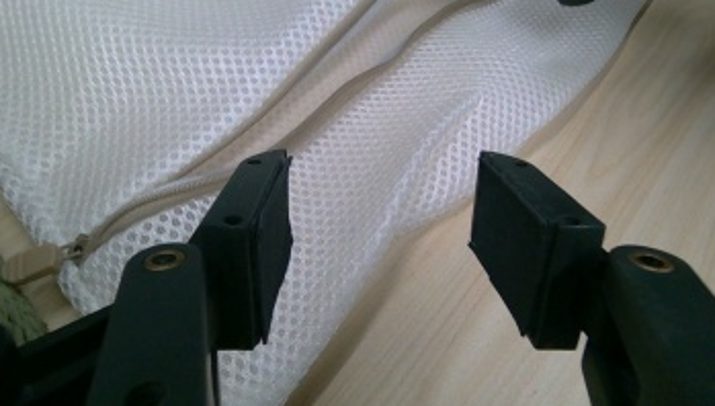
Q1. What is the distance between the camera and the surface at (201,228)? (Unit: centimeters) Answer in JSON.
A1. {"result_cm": 7.7}

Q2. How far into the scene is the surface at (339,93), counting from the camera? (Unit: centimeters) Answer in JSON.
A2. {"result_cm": 19.2}

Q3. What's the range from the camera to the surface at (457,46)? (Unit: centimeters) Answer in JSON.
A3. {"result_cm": 21.4}

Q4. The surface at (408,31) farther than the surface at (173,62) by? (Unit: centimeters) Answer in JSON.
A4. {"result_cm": 4.7}

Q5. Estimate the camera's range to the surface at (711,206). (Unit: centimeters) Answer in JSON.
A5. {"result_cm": 19.4}

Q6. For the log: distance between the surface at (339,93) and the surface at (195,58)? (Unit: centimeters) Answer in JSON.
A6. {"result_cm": 6.0}

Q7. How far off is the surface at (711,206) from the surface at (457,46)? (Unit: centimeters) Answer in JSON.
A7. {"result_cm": 13.3}

